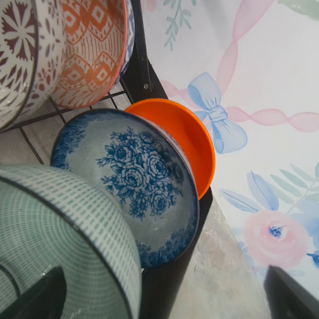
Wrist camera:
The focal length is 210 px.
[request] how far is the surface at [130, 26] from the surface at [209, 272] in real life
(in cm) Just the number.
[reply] 33.5
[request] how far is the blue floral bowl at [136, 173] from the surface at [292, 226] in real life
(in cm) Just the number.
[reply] 35.8
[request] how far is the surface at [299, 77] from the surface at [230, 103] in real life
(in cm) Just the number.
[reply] 10.2
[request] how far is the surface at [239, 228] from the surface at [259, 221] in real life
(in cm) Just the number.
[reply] 4.5
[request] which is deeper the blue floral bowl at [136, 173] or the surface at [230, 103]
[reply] surface at [230, 103]
